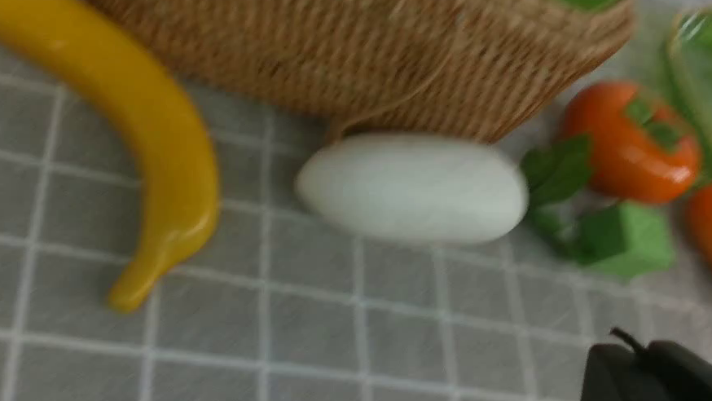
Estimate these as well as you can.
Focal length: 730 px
(1) How far is pixel (94, 19) from me, looking through this camera?
Solution: 333 mm
(2) How long would a straight line from pixel (542, 45) to pixel (371, 28) be?
Solution: 78 mm
(3) How far is pixel (227, 350) from me, looking through this camera?
Solution: 318 mm
(4) i need the depth for pixel (468, 38)
Solution: 327 mm
(5) If you measured straight from pixel (417, 104) to pixel (227, 350) with a ruler, what would you get?
Solution: 146 mm
